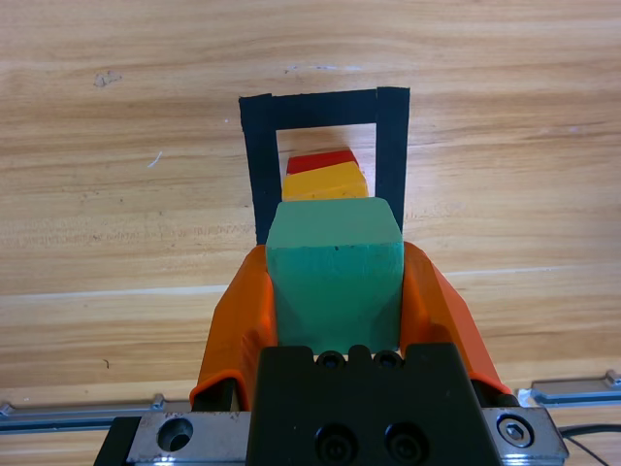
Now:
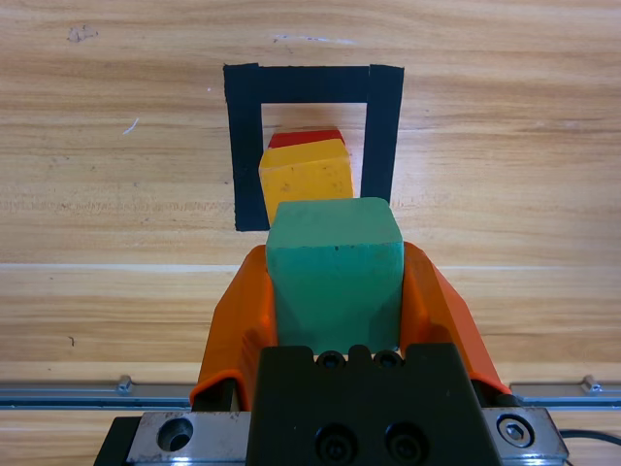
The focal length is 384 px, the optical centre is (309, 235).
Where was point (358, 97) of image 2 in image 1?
[367, 118]
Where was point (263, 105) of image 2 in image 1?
[278, 131]
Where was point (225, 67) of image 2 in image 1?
[240, 99]
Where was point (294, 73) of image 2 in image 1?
[306, 100]
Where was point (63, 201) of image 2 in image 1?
[94, 233]
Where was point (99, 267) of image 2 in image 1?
[130, 292]
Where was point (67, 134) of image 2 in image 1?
[96, 171]
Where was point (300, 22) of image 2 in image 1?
[309, 53]
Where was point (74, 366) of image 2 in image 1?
[109, 387]
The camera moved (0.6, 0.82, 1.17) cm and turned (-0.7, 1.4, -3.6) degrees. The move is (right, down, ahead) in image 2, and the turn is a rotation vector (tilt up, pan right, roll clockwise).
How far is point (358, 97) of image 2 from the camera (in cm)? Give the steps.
In image 1: (367, 118)
Lens distortion: small
Without the rotation = (367, 118) rotated by (0.7, -1.4, 3.6) degrees = (365, 117)
Disparity in y = 117 - 97 = 20 px
Pixels from centre = 117 - 235 = -118 px
Depth = (focal length * move down - pixels from centre * move ahead) / disparity = (384 * 0.82 - (-118) * 1.17) / 20 = (314.88 - (-138.06)) / 20 = 452.94 / 20 = 22.6 cm
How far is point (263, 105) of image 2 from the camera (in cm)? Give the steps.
In image 1: (278, 131)
Lens distortion: small
Without the rotation = (278, 131) rotated by (0.7, -1.4, 3.6) degrees = (275, 124)
Disparity in y = 124 - 105 = 19 px
Pixels from centre = 124 - 235 = -111 px
Depth = (focal length * move down - pixels from centre * move ahead) / disparity = (384 * 0.82 - (-111) * 1.17) / 19 = (314.88 - (-129.87)) / 19 = 444.75 / 19 = 23.4 cm
